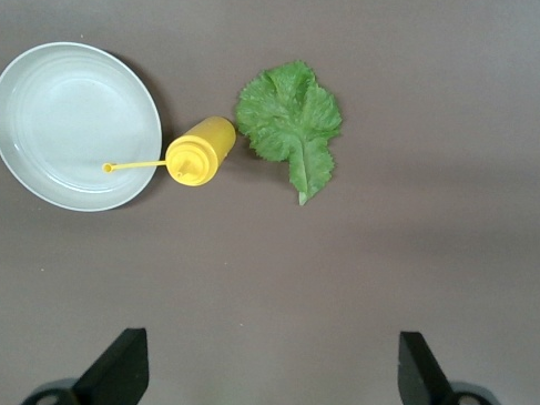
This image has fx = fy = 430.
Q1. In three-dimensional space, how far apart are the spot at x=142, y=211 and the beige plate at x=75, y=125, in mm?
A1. 131 millimeters

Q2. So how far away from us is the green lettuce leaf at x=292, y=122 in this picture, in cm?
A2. 50.6 centimeters

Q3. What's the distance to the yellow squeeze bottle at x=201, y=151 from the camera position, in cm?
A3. 38.4 centimeters

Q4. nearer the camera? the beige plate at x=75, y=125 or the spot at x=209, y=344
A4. the beige plate at x=75, y=125

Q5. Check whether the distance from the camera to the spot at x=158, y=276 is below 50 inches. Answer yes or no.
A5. yes

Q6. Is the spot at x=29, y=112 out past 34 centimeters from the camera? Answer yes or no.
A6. yes

